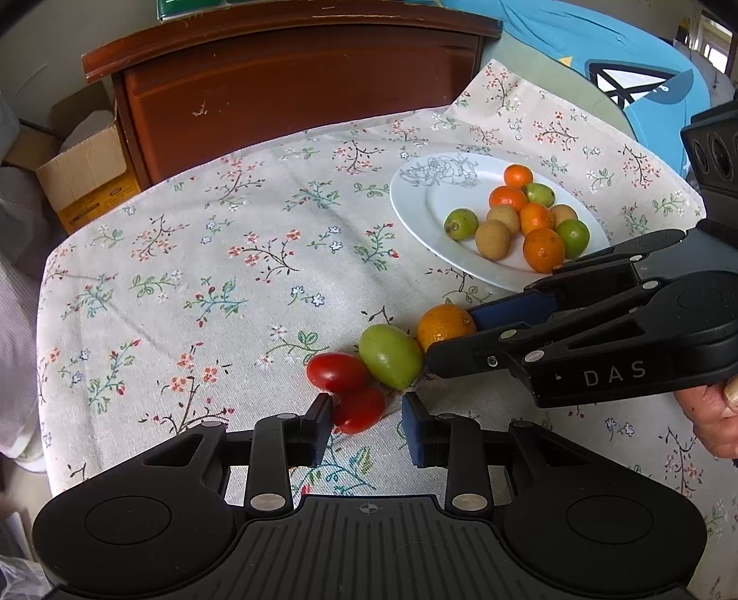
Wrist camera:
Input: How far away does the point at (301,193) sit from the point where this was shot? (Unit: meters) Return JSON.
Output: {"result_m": 0.282}
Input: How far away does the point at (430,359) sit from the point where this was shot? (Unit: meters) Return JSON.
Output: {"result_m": 0.167}
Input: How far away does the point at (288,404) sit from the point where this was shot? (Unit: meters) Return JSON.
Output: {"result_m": 0.170}
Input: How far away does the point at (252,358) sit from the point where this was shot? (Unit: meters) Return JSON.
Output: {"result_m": 0.185}
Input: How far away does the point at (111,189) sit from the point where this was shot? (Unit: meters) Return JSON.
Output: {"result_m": 0.342}
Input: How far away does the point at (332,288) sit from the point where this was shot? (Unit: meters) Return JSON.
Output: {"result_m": 0.217}
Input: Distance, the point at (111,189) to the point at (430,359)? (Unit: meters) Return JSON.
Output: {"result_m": 0.459}
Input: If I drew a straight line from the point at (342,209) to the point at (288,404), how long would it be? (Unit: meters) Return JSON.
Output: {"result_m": 0.169}
